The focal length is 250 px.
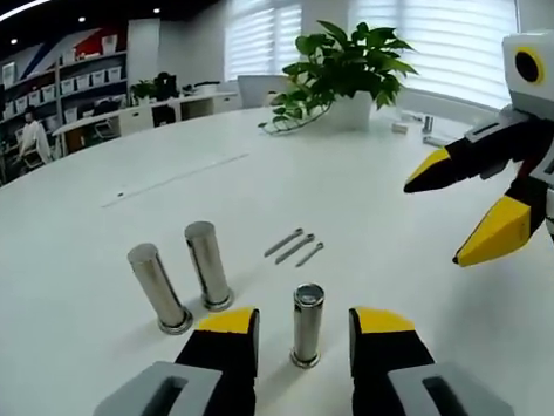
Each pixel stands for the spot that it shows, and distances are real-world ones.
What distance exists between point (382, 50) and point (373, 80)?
12.2cm

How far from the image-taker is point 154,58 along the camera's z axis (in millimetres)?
4230

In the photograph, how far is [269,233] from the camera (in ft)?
0.834

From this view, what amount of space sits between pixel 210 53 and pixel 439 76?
440.1 centimetres

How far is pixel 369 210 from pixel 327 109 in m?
0.491

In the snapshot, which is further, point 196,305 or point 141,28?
point 141,28

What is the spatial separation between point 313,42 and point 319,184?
571 mm

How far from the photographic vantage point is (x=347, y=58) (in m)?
0.589

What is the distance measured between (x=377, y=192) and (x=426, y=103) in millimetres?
2263

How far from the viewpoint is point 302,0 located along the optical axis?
2416 mm

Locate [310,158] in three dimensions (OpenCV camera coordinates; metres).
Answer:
(0.064, -0.094, 0.463)

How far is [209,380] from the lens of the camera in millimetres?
55

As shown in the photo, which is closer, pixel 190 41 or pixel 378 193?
pixel 378 193

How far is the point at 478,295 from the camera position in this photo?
0.504 feet

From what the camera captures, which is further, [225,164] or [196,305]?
[225,164]

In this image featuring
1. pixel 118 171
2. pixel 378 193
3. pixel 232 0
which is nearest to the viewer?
pixel 378 193

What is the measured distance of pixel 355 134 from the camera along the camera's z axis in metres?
0.677

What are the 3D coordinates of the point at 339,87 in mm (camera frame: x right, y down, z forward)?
(173, -345, 633)

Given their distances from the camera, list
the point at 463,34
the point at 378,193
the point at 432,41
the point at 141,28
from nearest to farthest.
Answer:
the point at 378,193, the point at 463,34, the point at 432,41, the point at 141,28

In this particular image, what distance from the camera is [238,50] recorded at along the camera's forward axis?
375.3 cm

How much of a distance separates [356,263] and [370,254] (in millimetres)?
20

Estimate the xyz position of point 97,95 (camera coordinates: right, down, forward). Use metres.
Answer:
(-3.676, -2.190, 3.640)

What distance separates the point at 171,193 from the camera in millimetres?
338
